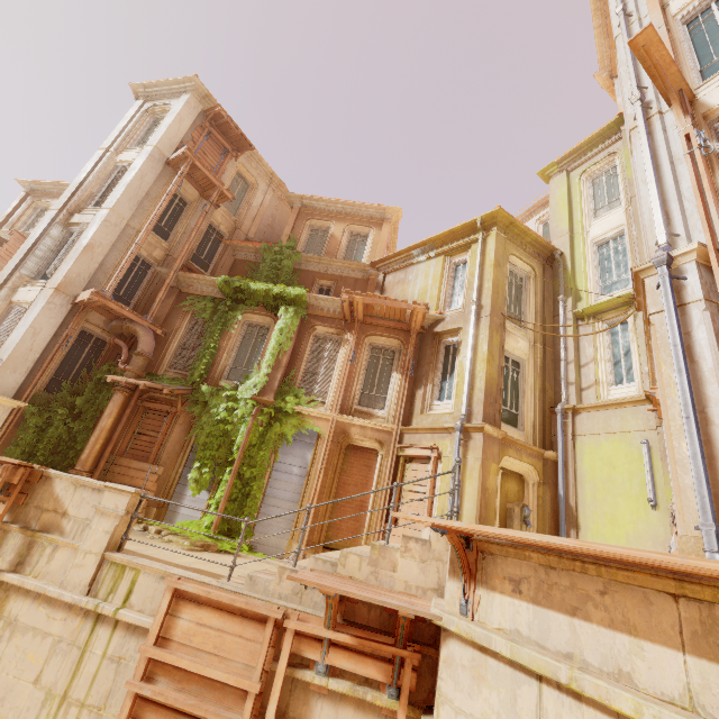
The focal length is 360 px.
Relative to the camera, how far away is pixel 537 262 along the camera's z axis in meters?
14.5

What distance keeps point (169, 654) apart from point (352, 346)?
9.88 metres

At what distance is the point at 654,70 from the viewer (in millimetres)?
6762

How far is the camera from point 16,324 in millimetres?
12117

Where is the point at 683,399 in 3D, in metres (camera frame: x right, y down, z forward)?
(4.21, 0.52, 4.67)

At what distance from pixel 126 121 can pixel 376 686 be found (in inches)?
908

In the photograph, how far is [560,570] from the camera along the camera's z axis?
11.9 feet

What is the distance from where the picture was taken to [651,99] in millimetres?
7590

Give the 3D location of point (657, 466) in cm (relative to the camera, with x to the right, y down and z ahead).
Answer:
(766, 275, 923)

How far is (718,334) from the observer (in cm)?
499

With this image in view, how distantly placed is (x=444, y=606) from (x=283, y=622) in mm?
2515

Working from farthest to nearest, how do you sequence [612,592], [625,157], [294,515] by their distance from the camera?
1. [625,157]
2. [294,515]
3. [612,592]

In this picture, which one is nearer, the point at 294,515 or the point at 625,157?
the point at 294,515

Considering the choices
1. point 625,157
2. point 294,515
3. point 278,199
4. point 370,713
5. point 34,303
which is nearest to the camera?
point 370,713

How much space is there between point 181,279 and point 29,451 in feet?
25.7

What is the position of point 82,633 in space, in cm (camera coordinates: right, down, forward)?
(-442, 436, 573)

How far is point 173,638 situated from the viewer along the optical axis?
17.8ft

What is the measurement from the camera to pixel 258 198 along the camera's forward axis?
2055 cm

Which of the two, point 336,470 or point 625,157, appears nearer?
point 336,470

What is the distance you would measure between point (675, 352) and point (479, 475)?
5.86 m

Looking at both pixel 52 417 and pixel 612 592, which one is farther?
pixel 52 417

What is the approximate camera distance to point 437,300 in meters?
14.3

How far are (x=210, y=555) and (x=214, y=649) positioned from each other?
4.05m
